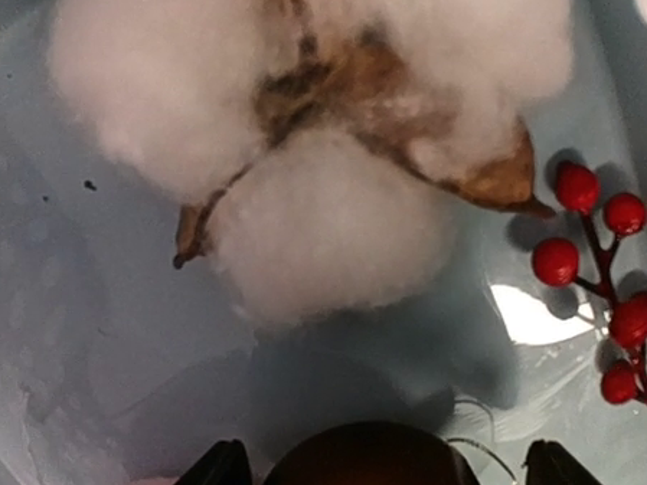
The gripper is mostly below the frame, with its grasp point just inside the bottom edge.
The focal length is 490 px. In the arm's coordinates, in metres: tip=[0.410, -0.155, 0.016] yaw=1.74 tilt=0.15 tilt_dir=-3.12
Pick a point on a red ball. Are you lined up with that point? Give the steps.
Red ball: pixel (555, 261)
Going straight down, the gripper lands at: (387, 467)
Error right in the picture ≈ 0.031 m
Error up in the picture ≈ 0.044 m
Picture right, in the arm's axes = (cos(yaw), sin(yaw)) = (cos(1.74), sin(1.74)) = (-0.168, 0.986)
Picture up, in the arm's axes = (-sin(yaw), cos(yaw)) = (-0.986, -0.168)
Move = error right × picture right + error up × picture up = 0.031 × (-0.168, 0.986) + 0.044 × (-0.986, -0.168) = (-0.049, 0.023) m
Goal = tip + move = (0.410, -0.155) + (-0.049, 0.023) = (0.361, -0.132) m
Length of the move = √((-0.049)² + 0.023²) = 0.054 m
Lined up (within 0.02 m)? 0.054 ≥ 0.02, so no
